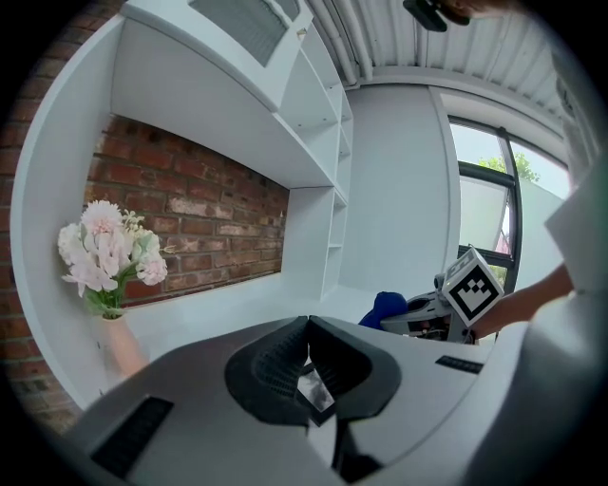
Point x=326, y=214 is at a depth of 60.0 cm.
The distance from the camera to point x=307, y=206 comes out to 63.8 cm.
Point x=304, y=123 lies at roughly 57.7 cm from the camera.
The vector from point x=217, y=237 to point x=208, y=323 has a length of 28.9 cm.
Point x=208, y=323 has a depth from the camera of 34.1 cm.
The distance between the lens and point x=331, y=206 is 59.1 cm.
Looking through the camera, point x=368, y=239 is about 83.7 cm away.
